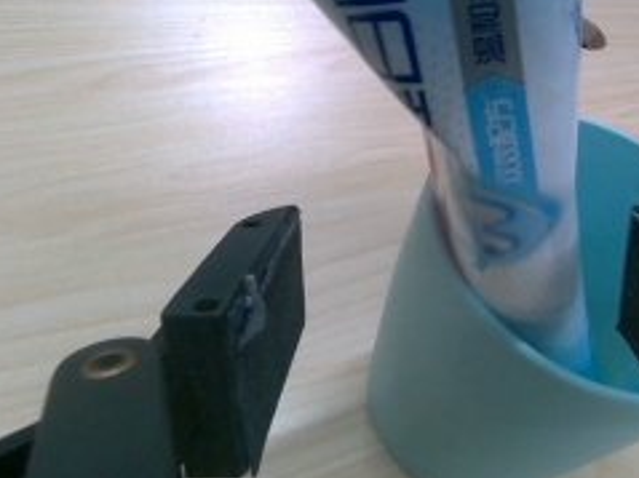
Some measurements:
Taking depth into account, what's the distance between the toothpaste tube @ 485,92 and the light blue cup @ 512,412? approximately 8.0 centimeters
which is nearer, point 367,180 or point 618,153 point 618,153
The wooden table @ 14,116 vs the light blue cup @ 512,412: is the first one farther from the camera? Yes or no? yes
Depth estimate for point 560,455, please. approximately 13.2 centimeters
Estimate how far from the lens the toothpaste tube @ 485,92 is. approximately 6.9 centimeters
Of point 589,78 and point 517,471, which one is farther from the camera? point 589,78
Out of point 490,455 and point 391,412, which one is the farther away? point 391,412
